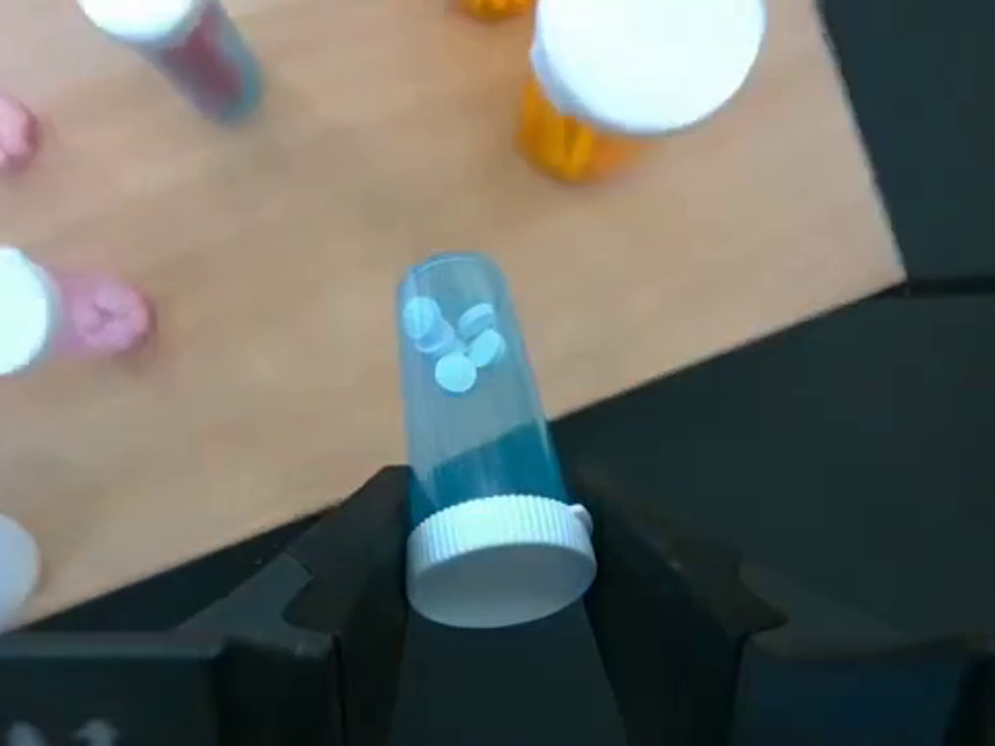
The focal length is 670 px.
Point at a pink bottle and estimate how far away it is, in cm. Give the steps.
Position in the image: (15, 311)
Opposite edges: (26, 255), (45, 359)
Size in the image = sqrt((45 - 26)**2 + (359 - 255)**2) = 106 px
Real size ~ 2.2 cm
Depth = focal length * real size / size in the image = 670 * 2.2 / 106 = 13.9 cm
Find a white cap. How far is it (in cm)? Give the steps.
Position in the image: (502, 562)
Opposite edges: (407, 561), (593, 561)
Size in the image = 593 - 407 = 186 px
Real size ~ 2.4 cm
Depth = focal length * real size / size in the image = 670 * 2.4 / 186 = 8.6 cm
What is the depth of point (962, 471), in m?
0.250
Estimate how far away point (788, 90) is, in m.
0.195
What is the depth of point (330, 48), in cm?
19.4
